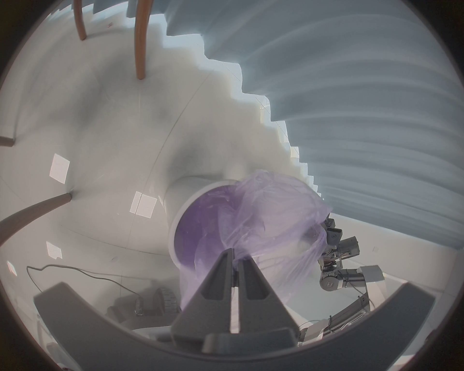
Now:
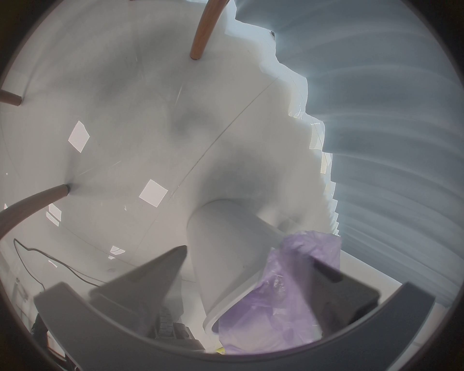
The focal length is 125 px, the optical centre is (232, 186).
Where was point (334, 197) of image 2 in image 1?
[301, 160]
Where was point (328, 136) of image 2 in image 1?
[273, 107]
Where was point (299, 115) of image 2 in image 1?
[240, 96]
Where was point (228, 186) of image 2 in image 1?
[189, 165]
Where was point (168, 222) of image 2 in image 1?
[150, 203]
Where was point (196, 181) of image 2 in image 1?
[163, 166]
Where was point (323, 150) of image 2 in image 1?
[272, 119]
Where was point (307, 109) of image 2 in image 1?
[243, 89]
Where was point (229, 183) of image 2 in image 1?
[189, 162]
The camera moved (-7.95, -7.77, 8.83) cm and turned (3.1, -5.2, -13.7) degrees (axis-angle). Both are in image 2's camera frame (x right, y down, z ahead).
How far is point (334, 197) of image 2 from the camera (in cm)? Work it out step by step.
Same point in image 1: (301, 160)
Lens distortion: too large to triangulate
Depth by eye ≈ 67.4 cm
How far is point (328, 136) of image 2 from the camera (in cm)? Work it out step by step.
Same point in image 1: (273, 107)
Lens distortion: too large to triangulate
Depth by eye ≈ 43.9 cm
